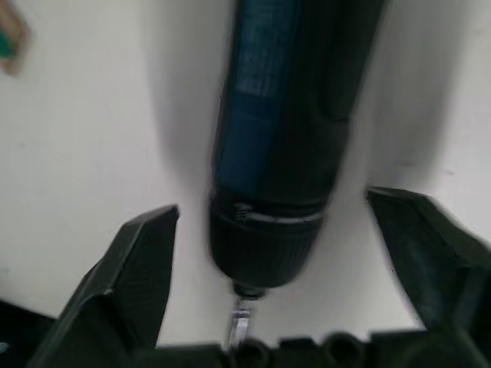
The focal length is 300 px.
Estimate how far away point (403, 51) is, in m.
0.083
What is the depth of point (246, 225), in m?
0.089
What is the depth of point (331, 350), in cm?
6.0
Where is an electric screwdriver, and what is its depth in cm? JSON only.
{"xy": [301, 53], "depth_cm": 6.6}
